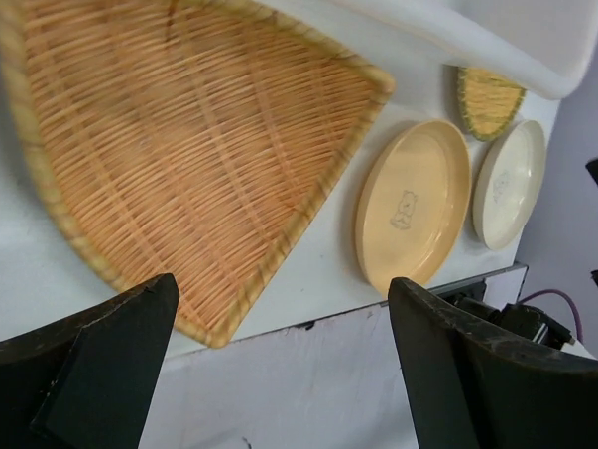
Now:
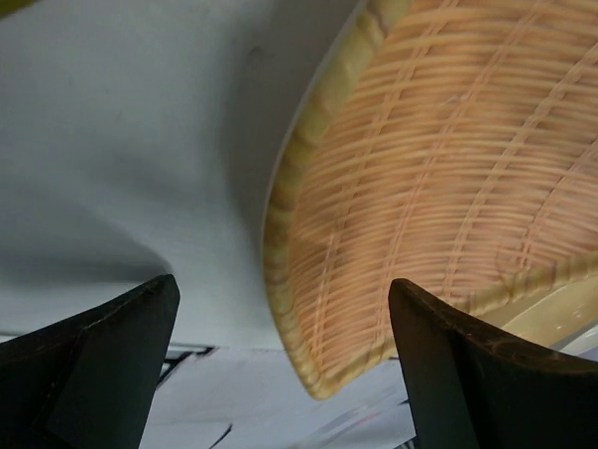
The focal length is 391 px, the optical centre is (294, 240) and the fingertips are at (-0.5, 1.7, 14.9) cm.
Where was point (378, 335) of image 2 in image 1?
[238, 288]
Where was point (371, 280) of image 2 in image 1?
[203, 258]
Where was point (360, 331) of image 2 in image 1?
[222, 292]
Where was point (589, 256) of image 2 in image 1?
[330, 164]
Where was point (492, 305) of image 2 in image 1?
[301, 230]
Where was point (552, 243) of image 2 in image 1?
[305, 170]
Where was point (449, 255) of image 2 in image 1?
[249, 216]
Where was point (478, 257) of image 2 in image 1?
[269, 207]
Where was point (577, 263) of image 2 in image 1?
[327, 172]
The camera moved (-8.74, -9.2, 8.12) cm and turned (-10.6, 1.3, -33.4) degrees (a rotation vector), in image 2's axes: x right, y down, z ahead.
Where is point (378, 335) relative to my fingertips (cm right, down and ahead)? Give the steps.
Match in image 1: (238, 288)
Lens distortion: small
With the camera's turn undone = (238, 288) rotated by (10.6, -1.3, 33.4) degrees = (233, 178)
Shift in y = 178 - 335 = -157 px
Pixels from centre = 178 - 240 = -62 px
Depth = (focal length · move down - pixels from centre · move ahead) / shift = (391 · (-9.2) - (-62) · 8.12) / (-157) = (-3597.2 - (-503.44)) / (-157) = -3093.76 / (-157) = 19.7 cm
Right of the camera = (x - centre x) · depth / focal length = (378 - 294) · 19.7 / 391 = 4.2 cm
Down from the camera = (y - centre y) · depth / focal length = (335 - 240) · 19.7 / 391 = 4.8 cm
From the fingertips = (right, down, depth) - fingertips = (4.2, 4.8, 19.7) - (-0.5, 1.7, 14.9) = (4.7, 3.1, 4.8) cm
Would closing now pinch that exact spot? no
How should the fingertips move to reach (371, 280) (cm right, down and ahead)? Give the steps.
Match in image 1: (203, 258)
Lens distortion: small
With the camera's turn undone = (203, 258) rotated by (10.6, -1.3, 33.4) degrees = (218, 132)
Shift in x = 218 - 371 = -153 px
Pixels from centre = 218 - 294 = -76 px
Depth = (focal length · move right - pixels from centre · move ahead) / shift = (391 · (-8.74) - (-76) · 8.12) / (-153) = (-3417.34 - (-617.12)) / (-153) = -2800.22 / (-153) = 18.3 cm
Right of the camera = (x - centre x) · depth / focal length = (371 - 294) · 18.3 / 391 = 3.6 cm
Down from the camera = (y - centre y) · depth / focal length = (280 - 240) · 18.3 / 391 = 1.9 cm
From the fingertips = (right, down, depth) - fingertips = (3.6, 1.9, 18.3) - (-0.5, 1.7, 14.9) = (4.1, 0.2, 3.4) cm
Would closing now pinch that exact spot? no
